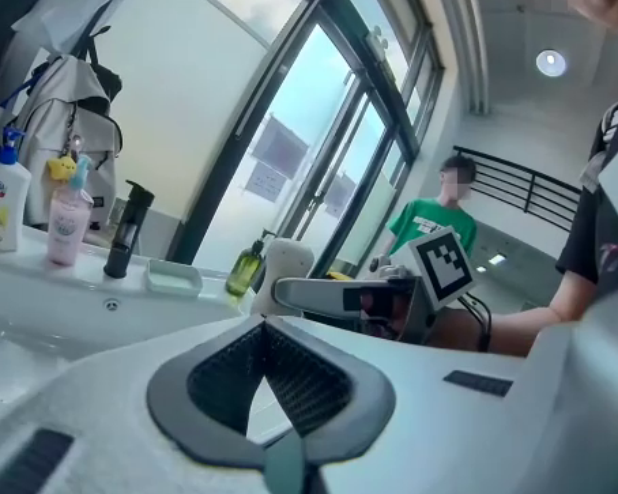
the spot at column 417, row 229 depth: 1.273 metres
the soap dish at column 174, row 276 depth: 0.395 metres
the spot at column 266, row 218 depth: 1.557 metres
the spot at column 403, row 169 depth: 2.993 metres
the spot at column 336, row 31 depth: 1.119 metres
the spot at column 364, row 184 depth: 2.258 metres
the spot at column 364, row 184 ↔ the soap dish at column 174, row 276 distance: 2.214 metres
distance camera to the spot at column 240, row 44: 0.784 metres
